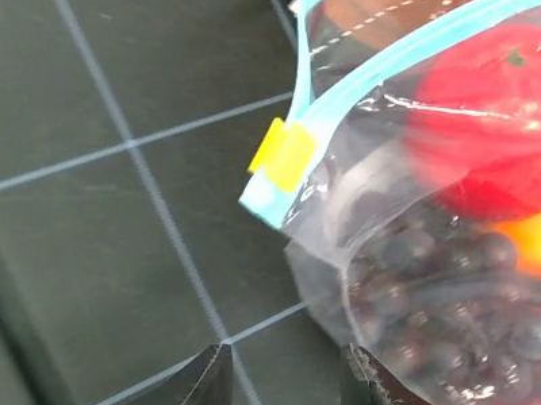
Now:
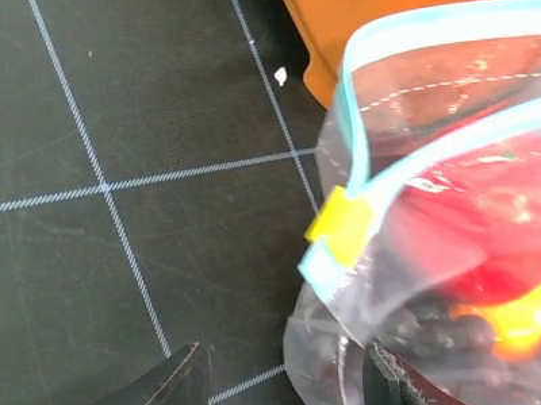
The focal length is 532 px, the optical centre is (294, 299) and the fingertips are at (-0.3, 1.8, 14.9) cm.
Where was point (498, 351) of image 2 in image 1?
[524, 265]
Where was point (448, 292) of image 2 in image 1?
[459, 210]
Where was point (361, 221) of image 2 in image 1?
[300, 148]
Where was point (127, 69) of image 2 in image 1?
[143, 26]
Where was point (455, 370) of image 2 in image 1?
[468, 287]
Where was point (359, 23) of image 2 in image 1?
out of view
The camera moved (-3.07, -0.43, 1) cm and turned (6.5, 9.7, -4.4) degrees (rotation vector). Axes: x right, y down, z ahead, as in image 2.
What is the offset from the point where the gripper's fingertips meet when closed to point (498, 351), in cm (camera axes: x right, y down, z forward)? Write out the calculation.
Same point in image 1: (524, 265)
Lens distortion: small
Corrected for the turn = (524, 265) rotated by (-6.5, -9.7, 4.4) degrees = (423, 339)
Parallax in x = 423 − 498 = -75 px
Pixels from centre = 423 − 294 = 129 px
Depth = (focal length × move right − pixels from centre × move ahead) / parallax = (532 × (-3.07) − 129 × 1) / (-75) = (-1633.24 − 129) / (-75) = -1762.24 / (-75) = 23.5 cm
Right of the camera = (x − centre x) × depth / focal length = (498 − 294) × 23.5 / 532 = 9.0 cm
Down from the camera = (y − centre y) × depth / focal length = (351 − 299) × 23.5 / 532 = 2.3 cm
Offset = (right, down, depth) − fingertips = (9.0, 2.3, 23.5) − (-0.3, 1.8, 14.9) = (9.3, 0.5, 8.6) cm
If I closed now, would that point be between the fingertips? no
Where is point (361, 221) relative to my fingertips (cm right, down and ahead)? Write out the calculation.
Same point in image 1: (300, 148)
Lens distortion: small
Corrected for the turn = (300, 148) rotated by (-6.5, -9.7, 4.4) degrees = (219, 208)
Parallax in x = 219 − 361 = -142 px
Pixels from centre = 219 − 294 = -75 px
Depth = (focal length × move right − pixels from centre × move ahead) / parallax = (532 × (-3.07) − (-75) × 1) / (-142) = (-1633.24 − (-75)) / (-142) = -1558.24 / (-142) = 11.0 cm
Right of the camera = (x − centre x) × depth / focal length = (361 − 294) × 11.0 / 532 = 1.4 cm
Down from the camera = (y − centre y) × depth / focal length = (221 − 299) × 11.0 / 532 = -1.6 cm
Offset = (right, down, depth) − fingertips = (1.4, -1.6, 11.0) − (-0.3, 1.8, 14.9) = (1.7, -3.4, -3.9) cm
If I closed now, would that point be between the fingertips? no
